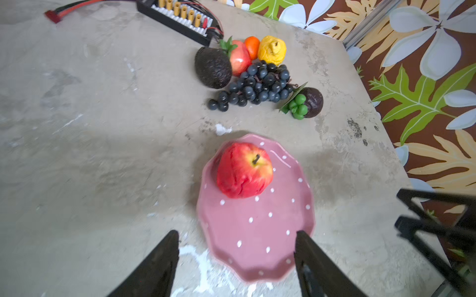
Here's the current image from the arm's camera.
<question>Which of the dark brown fruit located at <314, 100> and the red apple located at <245, 166> is closer to the fingertips of the robot arm? Answer in a sentence.</question>
<answer>If you compare the dark brown fruit located at <314, 100> and the red apple located at <245, 166>, the one nearest the gripper jaws is the red apple.</answer>
<question>Please estimate how far the pink polka-dot fruit bowl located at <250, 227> lies ahead of the gripper tips along its pointing axis. (Unit: centimeters) Answer in a sentence.</question>
<answer>The approach-axis offset between the TCP and the pink polka-dot fruit bowl is 10 centimetres.</answer>
<question>to reach the pink polka-dot fruit bowl do the jaws go right? Yes or no?</question>
<answer>yes</answer>
